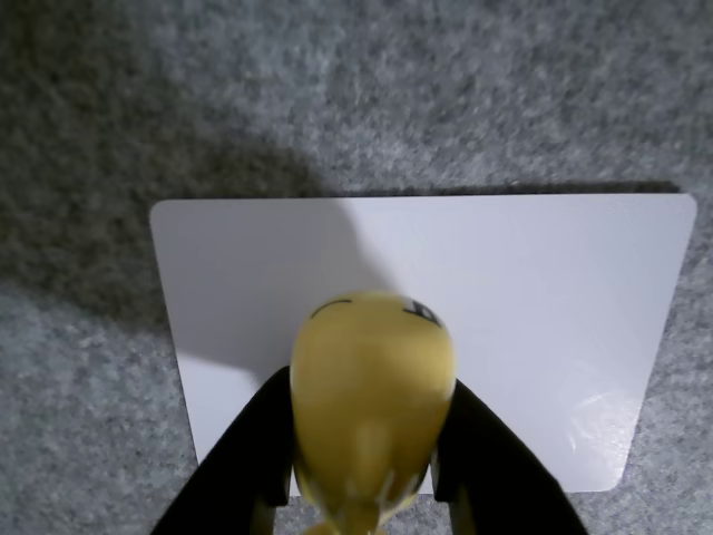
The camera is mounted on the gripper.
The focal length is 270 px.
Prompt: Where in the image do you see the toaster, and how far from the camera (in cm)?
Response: I can't see the toaster here.

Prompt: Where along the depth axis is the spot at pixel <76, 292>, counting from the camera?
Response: 12.7 centimeters.

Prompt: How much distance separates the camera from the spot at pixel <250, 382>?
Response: 13.9 centimeters.

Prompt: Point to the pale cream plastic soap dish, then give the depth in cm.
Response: I don't see a pale cream plastic soap dish.

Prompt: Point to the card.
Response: <535, 333>

